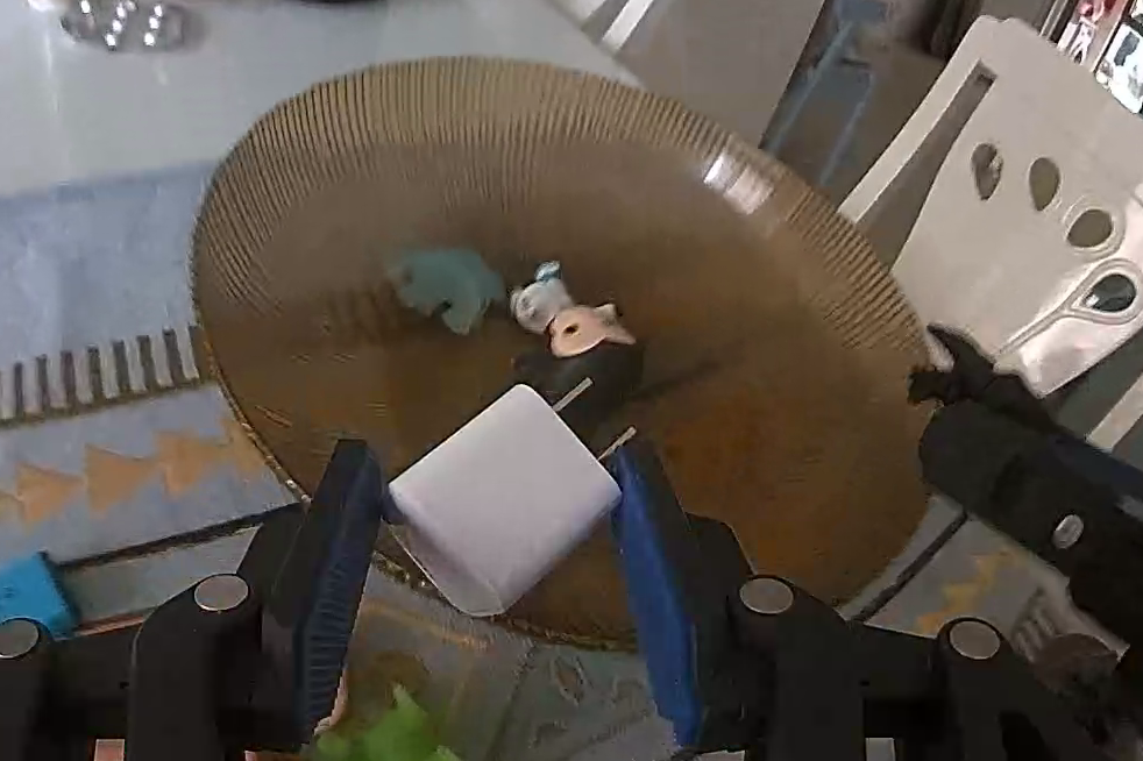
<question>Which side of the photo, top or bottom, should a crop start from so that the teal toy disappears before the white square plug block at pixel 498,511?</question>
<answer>top</answer>
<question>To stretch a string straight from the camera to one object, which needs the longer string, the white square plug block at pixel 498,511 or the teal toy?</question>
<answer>the teal toy</answer>
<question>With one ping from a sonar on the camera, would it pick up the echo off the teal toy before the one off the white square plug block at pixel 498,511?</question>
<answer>no</answer>
